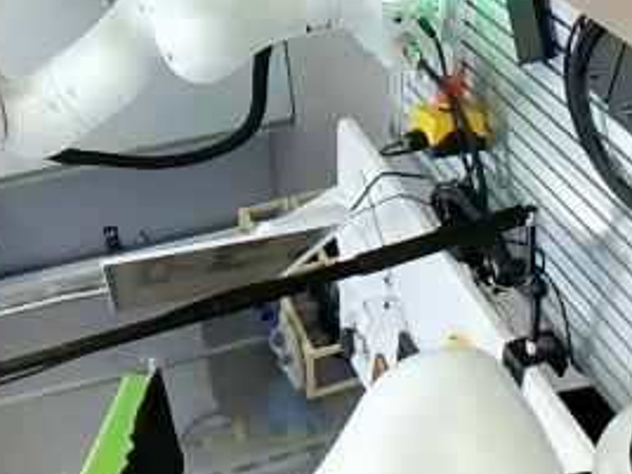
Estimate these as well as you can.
Depth to the spot at pixel (x=253, y=444), please.
3.35 meters
Need depth of the spot at pixel (x=328, y=97) from the camera.
3.91 meters
Need depth of the spot at pixel (x=159, y=10) from the camera.
1.01 meters
Depth to the spot at pixel (x=93, y=229), please.
4.94 meters
The spot at pixel (x=623, y=326) or the spot at pixel (x=435, y=305), farther from camera?
the spot at pixel (x=435, y=305)
What distance separates the spot at pixel (x=112, y=215) from the camera?
4.92 meters
